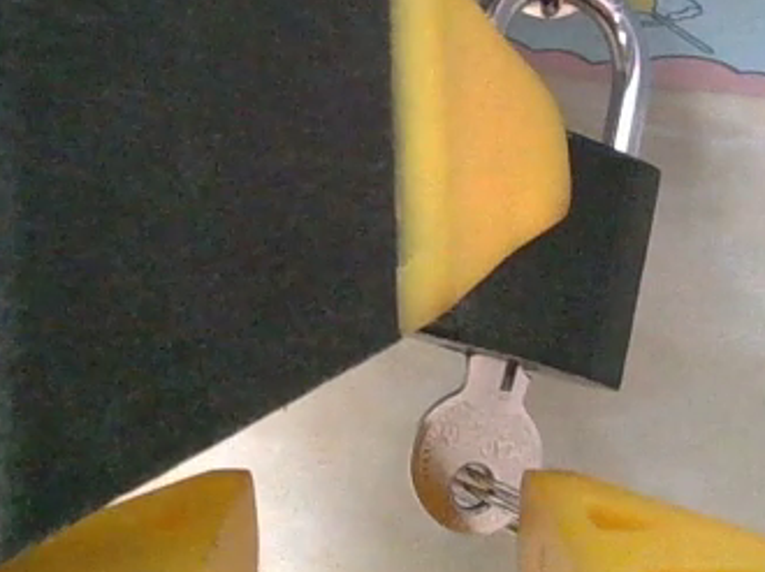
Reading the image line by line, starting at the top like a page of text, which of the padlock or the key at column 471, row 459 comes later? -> the key
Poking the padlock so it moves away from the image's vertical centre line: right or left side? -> left
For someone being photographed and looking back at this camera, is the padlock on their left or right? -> left
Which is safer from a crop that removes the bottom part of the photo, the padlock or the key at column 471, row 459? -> the padlock
